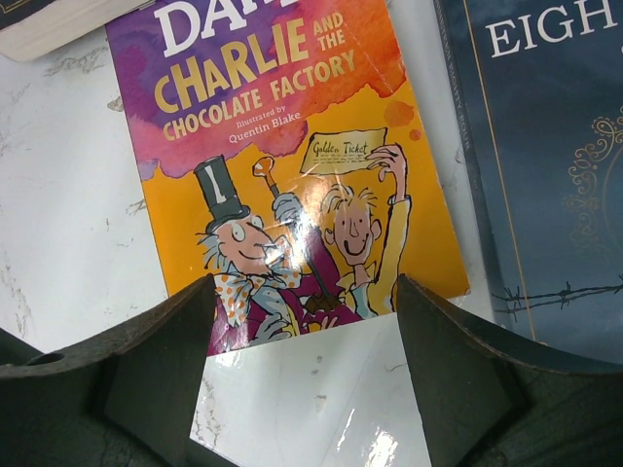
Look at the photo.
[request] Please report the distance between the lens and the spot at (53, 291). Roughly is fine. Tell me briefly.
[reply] Relative to the camera, the spot at (53, 291) sits at a depth of 21 cm.
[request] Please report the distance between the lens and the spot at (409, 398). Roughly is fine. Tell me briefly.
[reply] Relative to the camera, the spot at (409, 398) sits at a depth of 17 cm.
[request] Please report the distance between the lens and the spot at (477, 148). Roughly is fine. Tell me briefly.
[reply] Relative to the camera, the spot at (477, 148) sits at a depth of 15 cm.
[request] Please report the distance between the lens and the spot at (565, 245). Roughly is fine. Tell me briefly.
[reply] Relative to the camera, the spot at (565, 245) sits at a depth of 14 cm.
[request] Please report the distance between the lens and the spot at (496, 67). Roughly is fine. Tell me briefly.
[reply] Relative to the camera, the spot at (496, 67) sits at a depth of 15 cm.
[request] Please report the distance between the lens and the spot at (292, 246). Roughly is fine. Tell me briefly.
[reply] Relative to the camera, the spot at (292, 246) sits at a depth of 16 cm.
